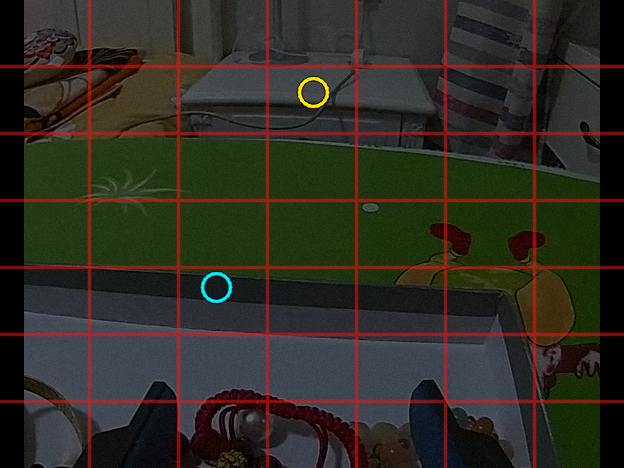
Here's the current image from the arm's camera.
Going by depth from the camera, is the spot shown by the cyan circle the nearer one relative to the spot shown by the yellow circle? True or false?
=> True.
